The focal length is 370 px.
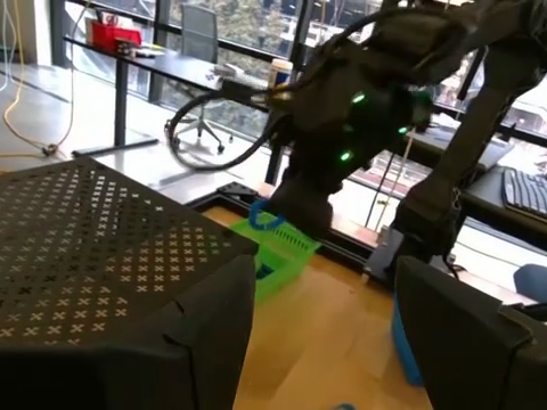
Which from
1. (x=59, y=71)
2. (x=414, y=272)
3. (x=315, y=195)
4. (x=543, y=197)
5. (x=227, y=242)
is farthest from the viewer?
(x=59, y=71)

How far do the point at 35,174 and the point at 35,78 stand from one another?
14.550 feet

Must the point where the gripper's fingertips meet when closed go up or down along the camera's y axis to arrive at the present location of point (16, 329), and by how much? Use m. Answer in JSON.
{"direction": "down", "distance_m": 0.049}

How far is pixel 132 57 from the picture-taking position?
223.9 cm

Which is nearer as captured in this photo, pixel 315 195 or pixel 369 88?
pixel 369 88

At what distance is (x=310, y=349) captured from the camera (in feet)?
1.453

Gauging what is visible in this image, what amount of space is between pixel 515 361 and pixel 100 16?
2.704 m

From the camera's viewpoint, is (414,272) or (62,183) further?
(62,183)

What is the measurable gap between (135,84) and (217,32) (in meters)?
1.096

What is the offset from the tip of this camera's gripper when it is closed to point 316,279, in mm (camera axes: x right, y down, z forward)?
(52, 96, 464)

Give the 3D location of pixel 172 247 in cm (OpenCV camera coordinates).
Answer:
(-8.3, 3.5, 30.8)

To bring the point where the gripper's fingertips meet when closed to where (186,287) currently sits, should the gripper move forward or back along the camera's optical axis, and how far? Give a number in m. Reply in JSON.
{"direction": "forward", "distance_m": 0.159}

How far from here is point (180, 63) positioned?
2.431 meters

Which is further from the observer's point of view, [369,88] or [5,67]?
[5,67]

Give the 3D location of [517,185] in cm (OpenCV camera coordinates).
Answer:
(71.7, -5.8, 104.3)

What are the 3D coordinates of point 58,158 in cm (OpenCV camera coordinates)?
(-145.1, -31.1, 255.1)

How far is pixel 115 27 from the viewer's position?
2274mm

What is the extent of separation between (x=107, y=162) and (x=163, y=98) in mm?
1344

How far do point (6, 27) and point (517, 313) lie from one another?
17.405 ft

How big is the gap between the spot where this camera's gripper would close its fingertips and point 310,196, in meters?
0.251

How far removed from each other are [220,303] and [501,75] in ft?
1.800

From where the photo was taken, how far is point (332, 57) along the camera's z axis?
30.3 centimetres

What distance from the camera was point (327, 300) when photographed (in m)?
0.532

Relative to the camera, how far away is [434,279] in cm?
8.6

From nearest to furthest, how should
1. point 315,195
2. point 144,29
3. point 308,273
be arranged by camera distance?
point 315,195, point 308,273, point 144,29

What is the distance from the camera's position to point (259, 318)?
473 millimetres

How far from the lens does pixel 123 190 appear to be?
0.373 m
